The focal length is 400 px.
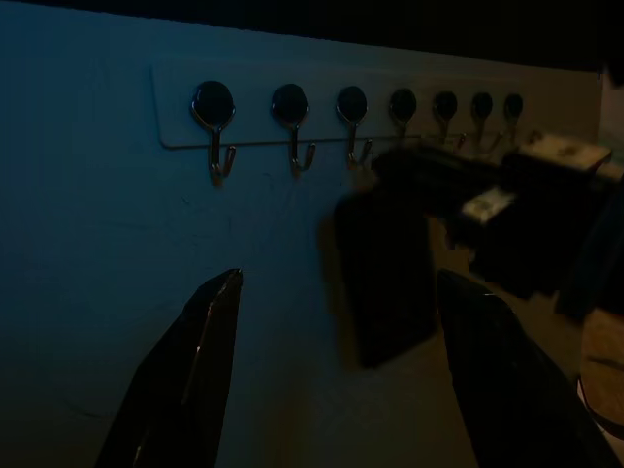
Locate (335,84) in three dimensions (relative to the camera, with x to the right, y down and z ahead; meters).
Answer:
(0.014, -0.089, 0.237)

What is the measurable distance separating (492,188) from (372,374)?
16.8 centimetres

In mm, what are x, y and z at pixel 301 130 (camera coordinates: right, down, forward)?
(-6, -59, 228)

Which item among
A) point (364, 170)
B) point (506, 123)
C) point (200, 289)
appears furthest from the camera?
point (506, 123)

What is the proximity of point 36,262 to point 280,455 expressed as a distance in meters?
0.18

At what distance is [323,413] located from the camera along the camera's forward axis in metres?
0.26

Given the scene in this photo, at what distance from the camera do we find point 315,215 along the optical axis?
0.24 metres

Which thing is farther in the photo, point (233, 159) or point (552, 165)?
point (233, 159)

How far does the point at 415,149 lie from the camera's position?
205 mm

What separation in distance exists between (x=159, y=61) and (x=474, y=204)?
5.93 inches

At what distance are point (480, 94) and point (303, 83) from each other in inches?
6.40

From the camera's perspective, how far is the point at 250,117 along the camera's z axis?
20.8cm

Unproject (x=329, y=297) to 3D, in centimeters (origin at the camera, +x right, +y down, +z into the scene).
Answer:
(1.1, 4.0, 25.4)

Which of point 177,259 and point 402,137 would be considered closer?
point 177,259

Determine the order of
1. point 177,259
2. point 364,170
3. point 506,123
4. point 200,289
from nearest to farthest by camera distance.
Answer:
1. point 200,289
2. point 177,259
3. point 364,170
4. point 506,123

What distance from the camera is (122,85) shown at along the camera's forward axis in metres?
0.17

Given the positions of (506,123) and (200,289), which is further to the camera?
(506,123)

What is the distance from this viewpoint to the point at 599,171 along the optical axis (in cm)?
14.2

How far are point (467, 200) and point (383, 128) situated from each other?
0.11 metres

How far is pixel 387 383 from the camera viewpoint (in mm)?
289

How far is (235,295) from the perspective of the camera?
4.05 inches

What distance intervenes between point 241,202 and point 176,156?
4.1cm

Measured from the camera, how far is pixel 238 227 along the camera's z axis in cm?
21.3
